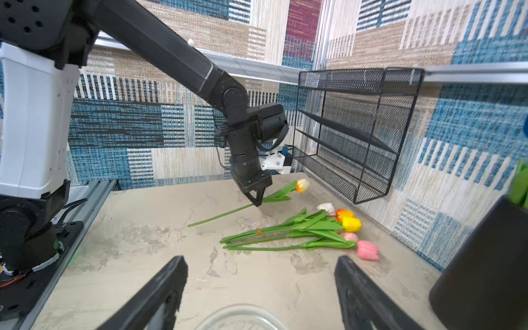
Query: Suppose the tall black vase gets nudged to the left in the picture; would it end up more centred?
Result: Yes
Query: To move the tall black vase to the centre of the picture, should it be slid left or right?
Result: Left
